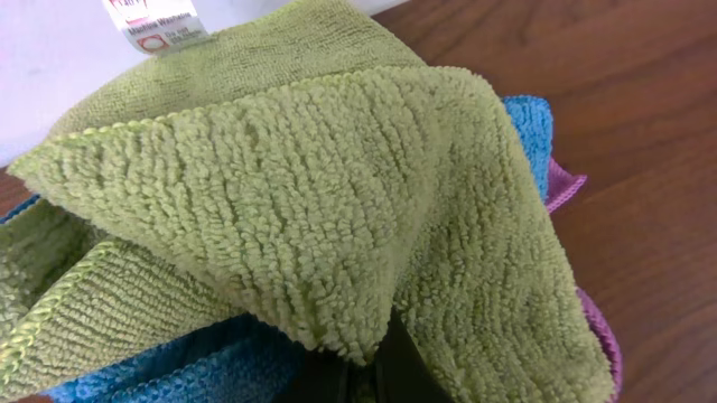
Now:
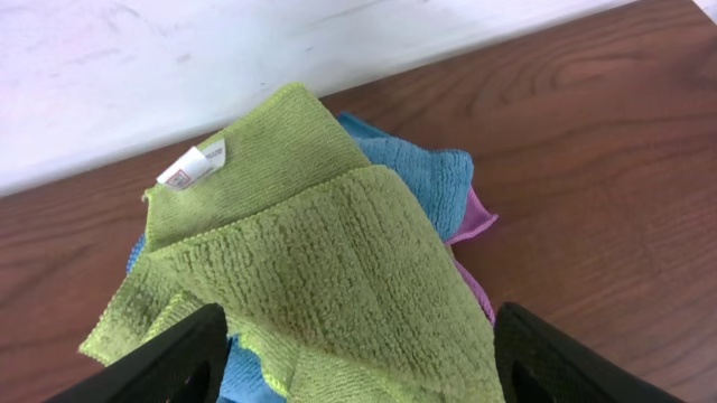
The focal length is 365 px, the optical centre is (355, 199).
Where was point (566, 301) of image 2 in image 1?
[702, 300]
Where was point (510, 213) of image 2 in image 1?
[600, 174]
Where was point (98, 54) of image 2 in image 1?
out of view
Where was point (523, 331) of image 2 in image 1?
on the gripper
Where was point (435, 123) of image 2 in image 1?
[477, 57]
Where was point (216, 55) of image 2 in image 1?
out of view
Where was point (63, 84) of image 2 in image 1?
out of view
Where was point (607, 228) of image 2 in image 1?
out of view
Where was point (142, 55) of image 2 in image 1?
out of view
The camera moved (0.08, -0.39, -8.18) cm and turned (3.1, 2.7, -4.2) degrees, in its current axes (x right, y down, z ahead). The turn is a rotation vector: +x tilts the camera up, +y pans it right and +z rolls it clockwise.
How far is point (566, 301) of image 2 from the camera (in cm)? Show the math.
Match in image 1: (702, 300)
Lens distortion: small
Without the rotation = (702, 300) rotated by (-3.1, -2.7, 4.2) degrees = (668, 341)
Disparity in x = 668 - 566 = 102 px
Pixels from centre = 668 - 355 = 313 px
Depth = (focal length * move right - pixels from centre * move ahead) / disparity = (365 * 0.08 - 313 * (-8.18)) / 102 = (29.2 - (-2560.34)) / 102 = 2589.54 / 102 = 25.4 cm
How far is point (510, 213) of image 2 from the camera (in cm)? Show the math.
Match in image 1: (600, 174)
Lens distortion: small
Without the rotation = (600, 174) rotated by (-3.1, -2.7, 4.2) degrees = (576, 211)
Disparity in x = 576 - 510 = 66 px
Pixels from centre = 576 - 355 = 221 px
Depth = (focal length * move right - pixels from centre * move ahead) / disparity = (365 * 0.08 - 221 * (-8.18)) / 66 = (29.2 - (-1807.78)) / 66 = 1836.98 / 66 = 27.8 cm
